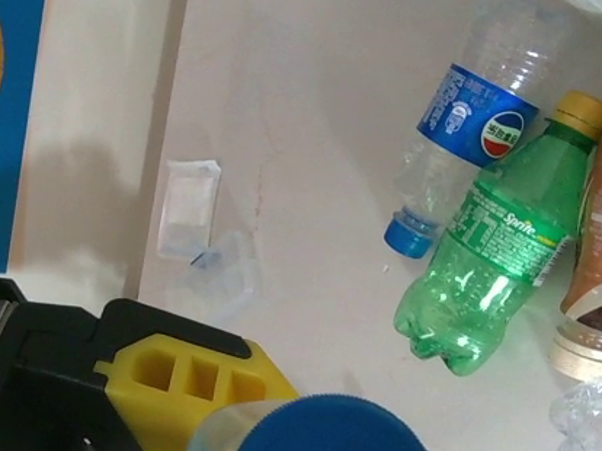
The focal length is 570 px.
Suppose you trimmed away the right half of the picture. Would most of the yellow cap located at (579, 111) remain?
No
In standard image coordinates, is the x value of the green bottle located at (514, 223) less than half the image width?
No
